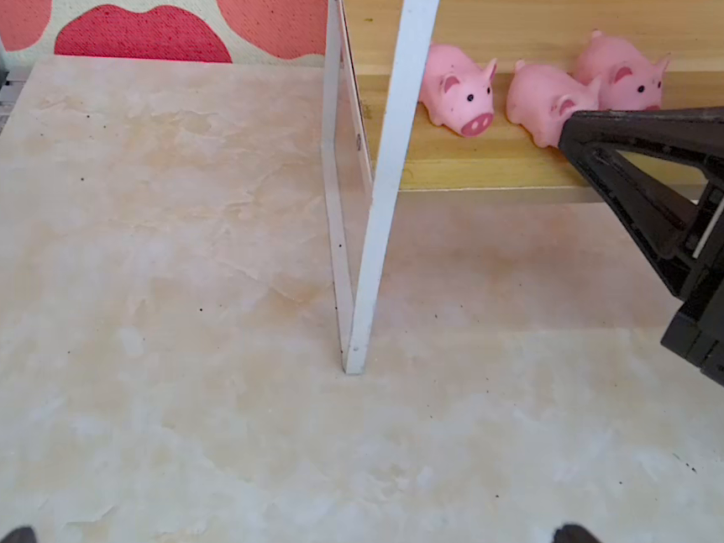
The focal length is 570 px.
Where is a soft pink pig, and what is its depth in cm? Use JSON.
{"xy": [458, 97], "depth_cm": 26.4}
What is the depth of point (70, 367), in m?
0.38
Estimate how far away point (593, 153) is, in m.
0.24
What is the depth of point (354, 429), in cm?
35.6
